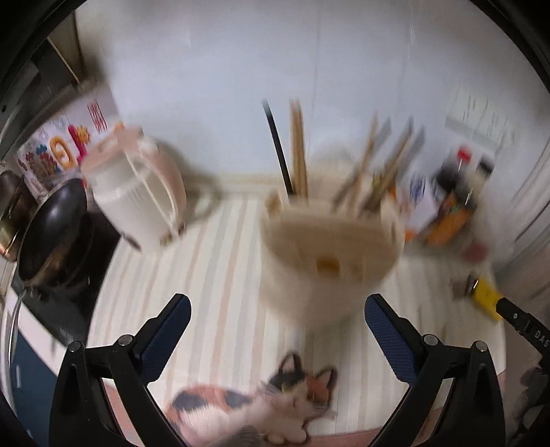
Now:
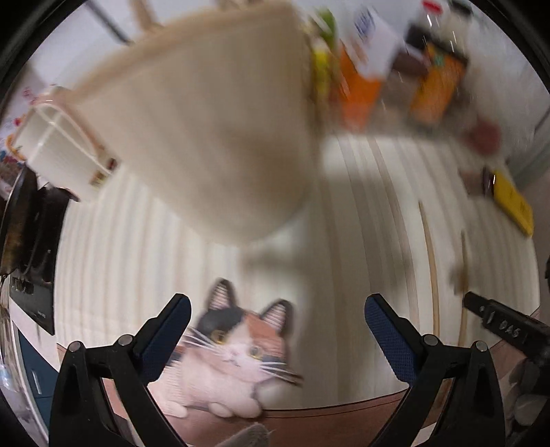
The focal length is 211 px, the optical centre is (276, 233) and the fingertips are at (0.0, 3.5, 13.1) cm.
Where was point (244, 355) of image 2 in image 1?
[301, 400]
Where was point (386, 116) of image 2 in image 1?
[409, 248]
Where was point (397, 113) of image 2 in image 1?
[416, 244]
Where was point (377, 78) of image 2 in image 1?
[414, 232]
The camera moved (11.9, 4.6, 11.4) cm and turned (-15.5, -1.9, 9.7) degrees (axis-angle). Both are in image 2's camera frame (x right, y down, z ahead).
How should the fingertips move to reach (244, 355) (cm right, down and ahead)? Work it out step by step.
Same point in image 1: (301, 400)
Lens distortion: too large to triangulate
Depth ≈ 19.3 cm
Right of the camera ≈ -3.3 cm
Down from the camera ≈ 12.7 cm
From the fingertips = (right, down, depth) − fingertips = (-3.3, 12.7, 19.3) − (0.0, 3.5, 13.1) = (-3.3, 9.2, 6.2) cm
If I closed now, would that point be between the fingertips? no
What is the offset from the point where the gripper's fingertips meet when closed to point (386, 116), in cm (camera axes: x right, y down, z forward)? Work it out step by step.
Same point in image 1: (409, 248)
Lens distortion: too large to triangulate
Depth ≈ 21.2 cm
Right of the camera ≈ 14.1 cm
Down from the camera ≈ -14.9 cm
From the fingertips = (right, down, depth) − fingertips = (14.1, -14.9, 21.2) − (0.0, 3.5, 13.1) = (14.1, -18.4, 8.1) cm
If I closed now, would that point be between the fingertips? no
